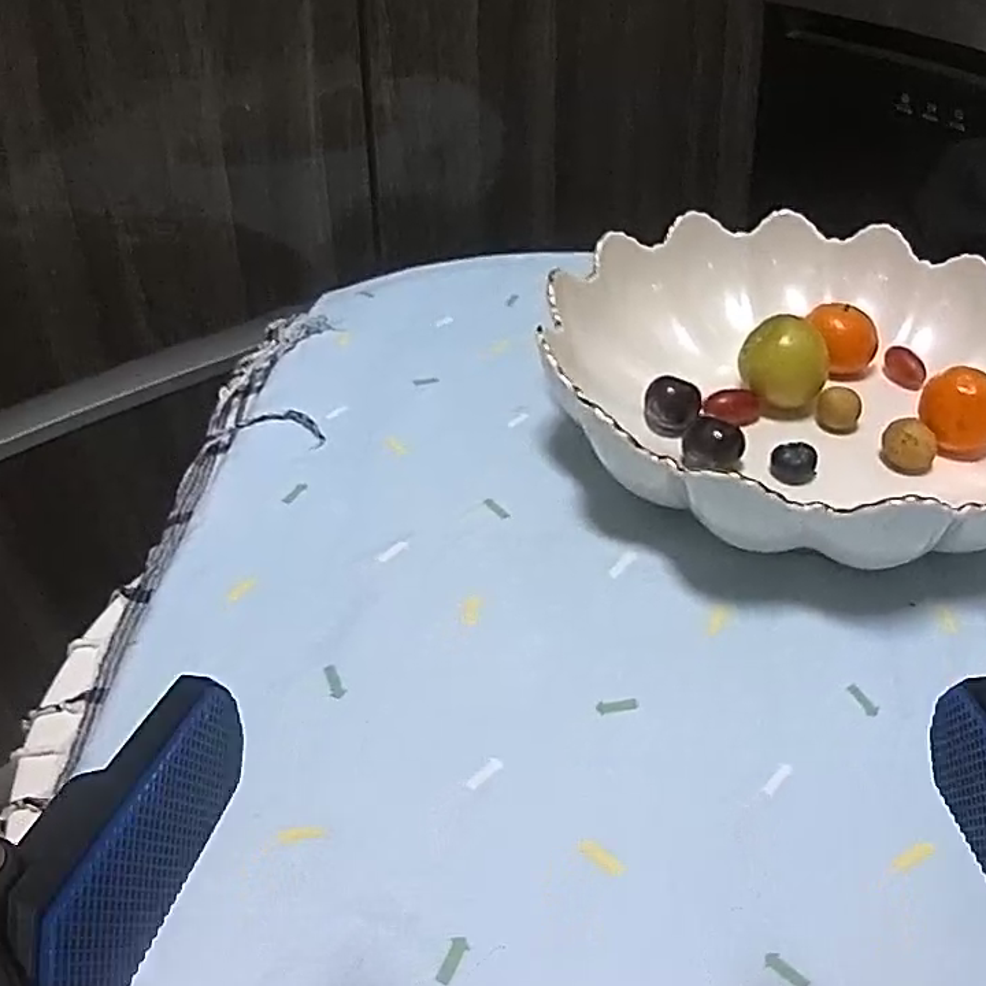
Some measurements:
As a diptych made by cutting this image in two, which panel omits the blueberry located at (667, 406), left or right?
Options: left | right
left
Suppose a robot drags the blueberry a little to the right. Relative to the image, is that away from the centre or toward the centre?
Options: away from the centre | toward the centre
away from the centre
